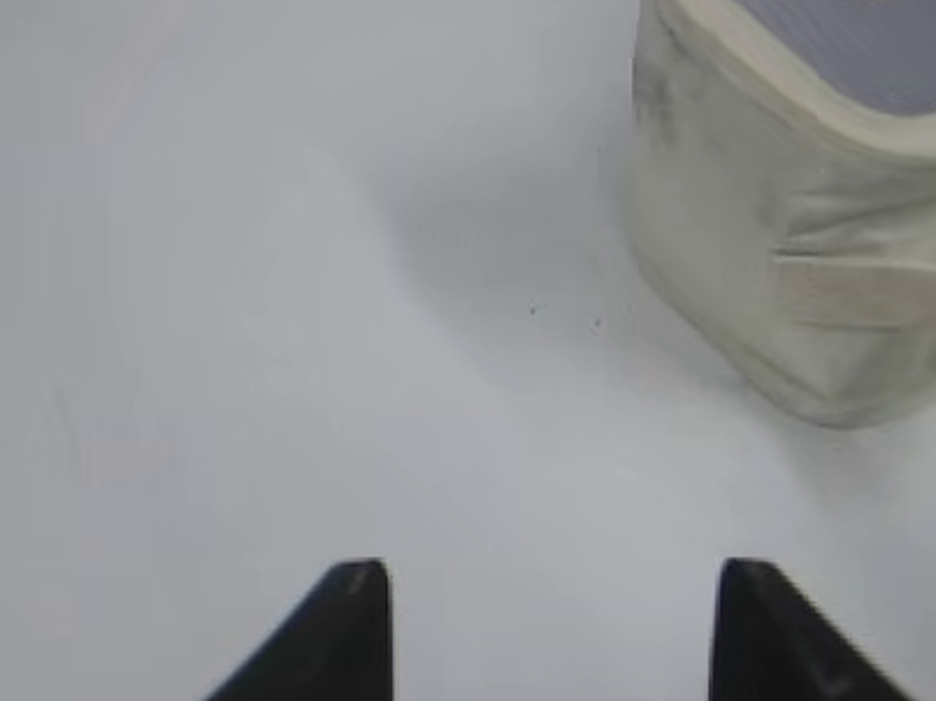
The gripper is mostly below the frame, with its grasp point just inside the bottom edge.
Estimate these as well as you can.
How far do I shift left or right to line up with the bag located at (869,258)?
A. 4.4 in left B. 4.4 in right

B. 4.4 in right

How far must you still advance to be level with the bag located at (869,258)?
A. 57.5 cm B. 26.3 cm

B. 26.3 cm

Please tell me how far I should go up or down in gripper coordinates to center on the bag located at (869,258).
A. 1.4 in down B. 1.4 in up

A. 1.4 in down

